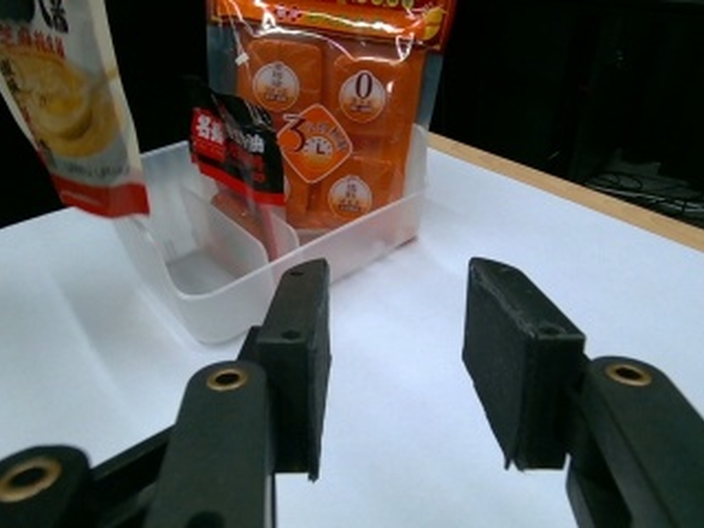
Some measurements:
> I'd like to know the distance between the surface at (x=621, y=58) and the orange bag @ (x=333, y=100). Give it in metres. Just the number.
1.491
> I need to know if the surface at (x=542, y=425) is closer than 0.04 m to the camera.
no
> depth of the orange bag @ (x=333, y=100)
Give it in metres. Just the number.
0.372
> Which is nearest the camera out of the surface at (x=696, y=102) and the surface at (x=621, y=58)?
surface at (x=621, y=58)
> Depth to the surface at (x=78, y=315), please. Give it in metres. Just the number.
0.357
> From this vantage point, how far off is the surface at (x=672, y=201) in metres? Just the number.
1.779
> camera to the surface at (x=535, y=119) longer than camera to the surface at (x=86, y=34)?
yes
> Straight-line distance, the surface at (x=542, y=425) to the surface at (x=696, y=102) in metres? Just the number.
2.206
